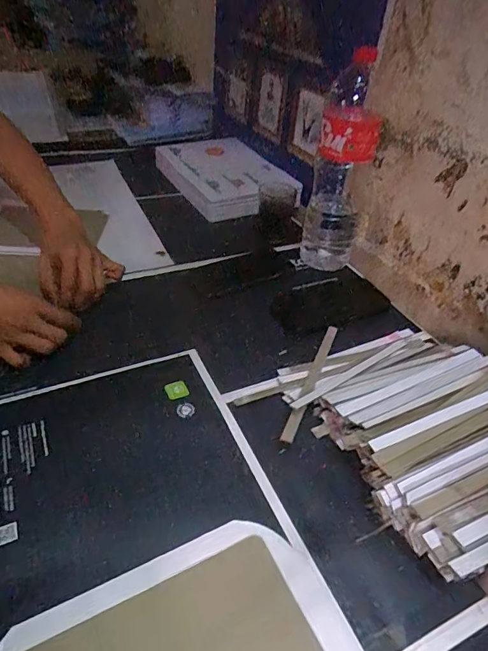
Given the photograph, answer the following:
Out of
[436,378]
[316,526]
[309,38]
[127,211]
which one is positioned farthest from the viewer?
[127,211]

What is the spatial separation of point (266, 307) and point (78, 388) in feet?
1.170

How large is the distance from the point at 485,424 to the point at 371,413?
0.109 m

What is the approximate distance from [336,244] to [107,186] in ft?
1.931

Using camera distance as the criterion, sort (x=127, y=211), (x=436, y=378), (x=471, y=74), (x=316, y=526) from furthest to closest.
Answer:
(x=127, y=211) > (x=471, y=74) > (x=436, y=378) > (x=316, y=526)

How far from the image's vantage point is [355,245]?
797 millimetres

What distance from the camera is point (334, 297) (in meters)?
0.729

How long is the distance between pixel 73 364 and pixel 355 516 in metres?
0.378

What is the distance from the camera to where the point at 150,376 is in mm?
515

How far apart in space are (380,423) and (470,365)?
154mm

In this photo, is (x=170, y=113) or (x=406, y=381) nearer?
(x=406, y=381)

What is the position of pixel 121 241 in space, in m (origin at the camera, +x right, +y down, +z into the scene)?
(-0.289, -0.199, 1.018)

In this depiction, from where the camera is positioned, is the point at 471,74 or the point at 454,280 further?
the point at 454,280

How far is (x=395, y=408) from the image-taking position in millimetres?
452

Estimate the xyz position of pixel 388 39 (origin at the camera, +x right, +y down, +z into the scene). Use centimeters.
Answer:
(21.1, -41.9, 63.1)

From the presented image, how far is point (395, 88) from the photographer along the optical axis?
25.66 inches

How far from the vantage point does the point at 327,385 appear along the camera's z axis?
49.9cm

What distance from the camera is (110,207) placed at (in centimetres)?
99.2

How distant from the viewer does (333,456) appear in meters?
0.453

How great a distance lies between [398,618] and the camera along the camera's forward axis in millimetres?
343

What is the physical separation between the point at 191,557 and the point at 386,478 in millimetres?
185

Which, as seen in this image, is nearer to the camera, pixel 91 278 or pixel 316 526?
pixel 316 526

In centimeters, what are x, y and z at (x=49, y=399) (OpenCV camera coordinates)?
(-22.0, 8.3, 48.8)
